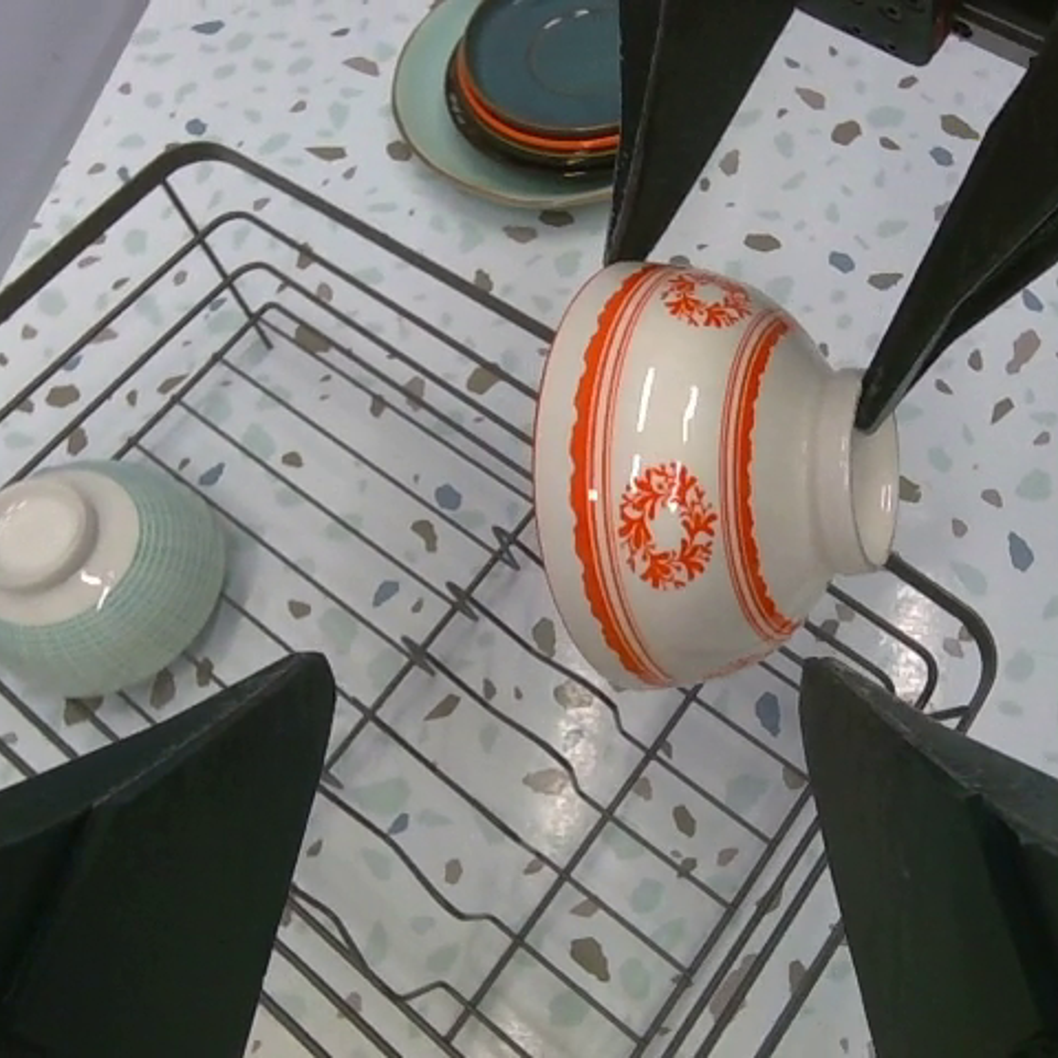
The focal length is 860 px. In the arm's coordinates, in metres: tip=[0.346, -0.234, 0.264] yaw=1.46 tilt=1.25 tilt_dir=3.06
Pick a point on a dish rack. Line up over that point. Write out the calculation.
Dish rack: pixel (549, 865)
Where the gripper would land: (636, 813)
Offset right in the picture ≈ -0.037 m
Offset up in the picture ≈ -0.020 m
Picture right, in the arm's axes = (cos(yaw), sin(yaw)) = (cos(1.46), sin(1.46)) = (0.111, 0.994)
Picture up, in the arm's axes = (-sin(yaw), cos(yaw)) = (-0.994, 0.111)
Move = offset right · picture right + offset up · picture up = -0.037 · (0.111, 0.994) + (-0.020) · (-0.994, 0.111) = (0.016, -0.039) m
Target = tip + move = (0.346, -0.234) + (0.016, -0.039) = (0.362, -0.273) m
Length of the move = √(0.016² + (-0.039)²) = 0.042 m
Lined up to begin with (within 0.02 m)? 0.042 ≥ 0.02, so no
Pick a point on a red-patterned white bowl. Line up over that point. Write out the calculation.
Red-patterned white bowl: pixel (708, 479)
Where the gripper would land: (636, 813)
Offset right in the picture ≈ 0.028 m
Offset up in the picture ≈ 0.047 m
Picture right, in the arm's axes = (cos(yaw), sin(yaw)) = (cos(1.46), sin(1.46)) = (0.111, 0.994)
Picture up, in the arm's axes = (-sin(yaw), cos(yaw)) = (-0.994, 0.111)
Move = offset right · picture right + offset up · picture up = 0.028 · (0.111, 0.994) + 0.047 · (-0.994, 0.111) = (-0.044, 0.033) m
Target = tip + move = (0.346, -0.234) + (-0.044, 0.033) = (0.302, -0.201) m
Length of the move = √((-0.044)² + 0.033²) = 0.055 m
Lined up to begin with (within 0.02 m)? 0.055 ≥ 0.02, so no
